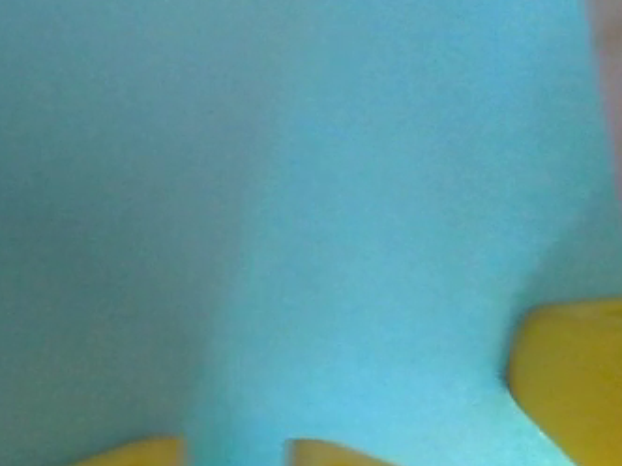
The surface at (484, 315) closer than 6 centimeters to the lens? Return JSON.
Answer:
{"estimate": false}
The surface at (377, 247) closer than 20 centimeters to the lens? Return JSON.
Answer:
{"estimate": true}
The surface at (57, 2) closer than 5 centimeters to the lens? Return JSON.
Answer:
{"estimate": false}
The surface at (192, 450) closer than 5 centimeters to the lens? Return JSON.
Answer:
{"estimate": false}
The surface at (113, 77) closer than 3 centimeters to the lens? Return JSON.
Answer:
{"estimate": false}
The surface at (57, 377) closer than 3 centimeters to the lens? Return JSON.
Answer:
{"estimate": false}
